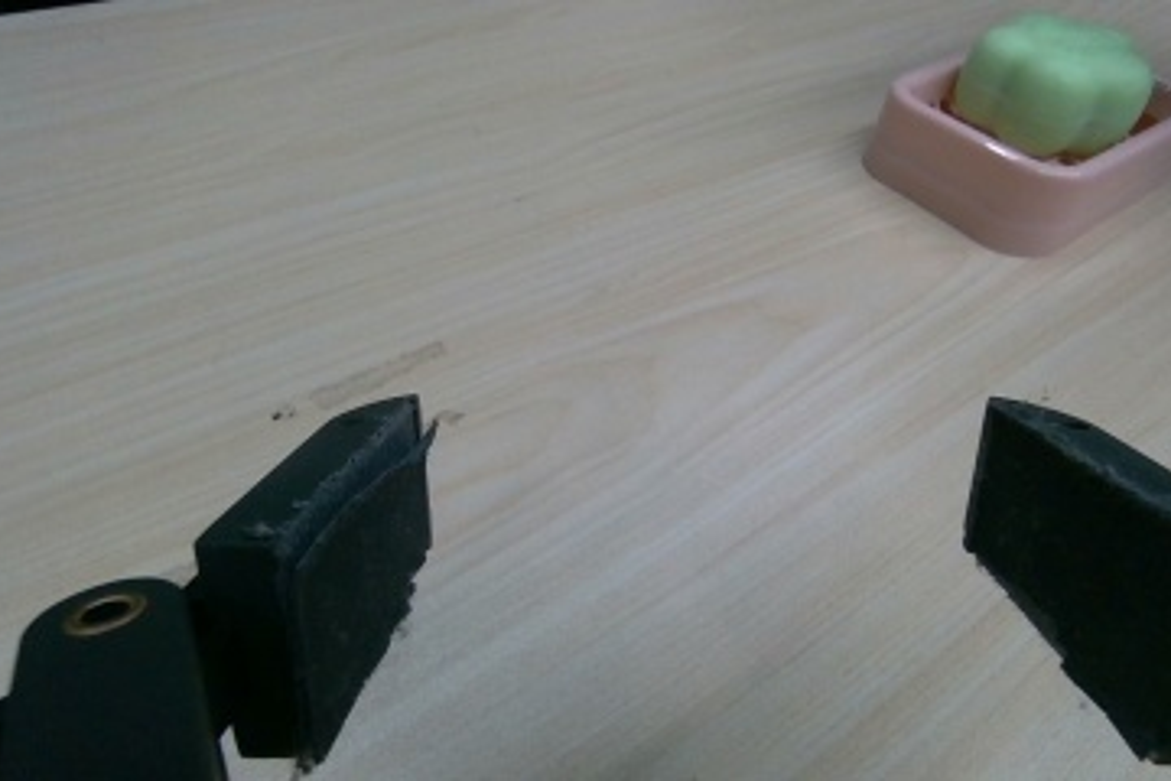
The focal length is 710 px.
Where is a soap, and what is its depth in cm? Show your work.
Location: (1055, 79)
Opposite edges: (978, 46), (1132, 123)
Span in pixels = sqrt((1132 - 978)^2 + (123 - 46)^2) = 172 px
True span ≈ 6.4 cm
Distance from the camera = focal length * true span / span in pixels = 710 * 6.4 / 172 = 26.4 cm
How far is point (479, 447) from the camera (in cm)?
19.1
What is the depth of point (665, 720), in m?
0.150
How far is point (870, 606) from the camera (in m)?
0.170
